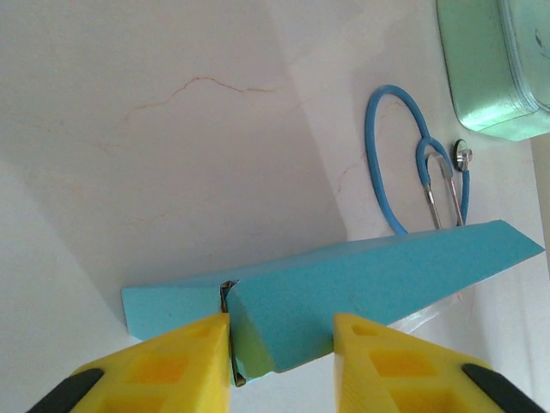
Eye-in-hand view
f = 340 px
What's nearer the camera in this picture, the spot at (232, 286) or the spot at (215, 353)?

the spot at (215, 353)

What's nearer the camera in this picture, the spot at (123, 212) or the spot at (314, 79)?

the spot at (123, 212)

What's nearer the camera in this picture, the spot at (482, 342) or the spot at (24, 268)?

the spot at (24, 268)

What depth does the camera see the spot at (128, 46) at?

about 22.0 cm

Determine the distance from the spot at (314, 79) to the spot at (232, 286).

about 27.2 cm

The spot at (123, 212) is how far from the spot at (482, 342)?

about 45.9 cm

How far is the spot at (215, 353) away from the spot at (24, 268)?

about 15.3 cm

